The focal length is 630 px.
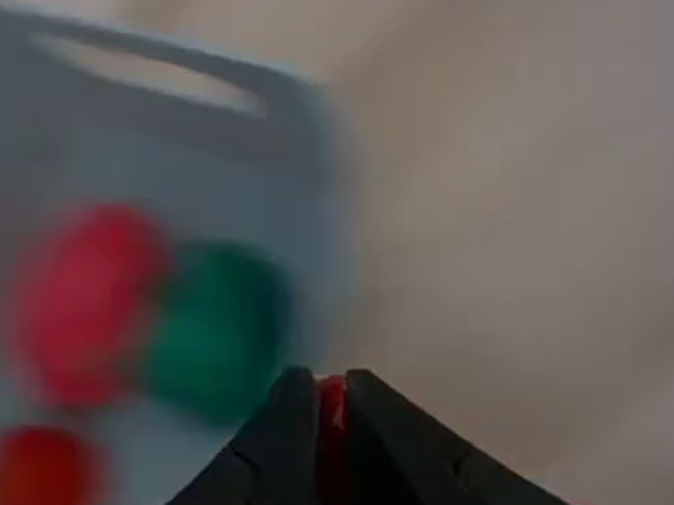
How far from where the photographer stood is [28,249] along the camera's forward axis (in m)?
0.233

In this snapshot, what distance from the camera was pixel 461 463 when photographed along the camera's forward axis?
2.80 inches

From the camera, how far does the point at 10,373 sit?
22.7cm

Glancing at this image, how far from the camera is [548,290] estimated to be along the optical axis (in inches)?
7.99

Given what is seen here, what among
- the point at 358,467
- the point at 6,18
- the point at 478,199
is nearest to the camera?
the point at 358,467

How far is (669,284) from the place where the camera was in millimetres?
197

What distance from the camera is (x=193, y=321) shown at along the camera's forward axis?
0.175m

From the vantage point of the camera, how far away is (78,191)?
0.234 metres

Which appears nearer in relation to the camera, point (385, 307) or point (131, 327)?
point (131, 327)

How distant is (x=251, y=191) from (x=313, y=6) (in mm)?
70

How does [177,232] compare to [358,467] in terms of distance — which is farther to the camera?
[177,232]

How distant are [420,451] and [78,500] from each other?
172 millimetres

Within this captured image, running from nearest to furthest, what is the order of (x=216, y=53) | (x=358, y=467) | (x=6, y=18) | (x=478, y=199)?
(x=358, y=467), (x=216, y=53), (x=6, y=18), (x=478, y=199)

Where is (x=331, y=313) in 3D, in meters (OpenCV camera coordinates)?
(-0.003, 0.021, 0.212)

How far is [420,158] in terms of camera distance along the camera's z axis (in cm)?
21.6

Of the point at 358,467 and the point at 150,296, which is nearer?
the point at 358,467

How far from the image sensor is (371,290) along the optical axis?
21.2cm

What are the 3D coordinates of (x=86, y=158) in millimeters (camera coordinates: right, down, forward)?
(-96, -36, 233)

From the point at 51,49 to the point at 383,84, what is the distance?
0.358 ft

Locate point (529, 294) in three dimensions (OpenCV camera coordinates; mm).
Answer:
(59, 13, 204)

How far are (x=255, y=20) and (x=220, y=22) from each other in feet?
0.045

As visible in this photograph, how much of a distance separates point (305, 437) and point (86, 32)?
135 mm
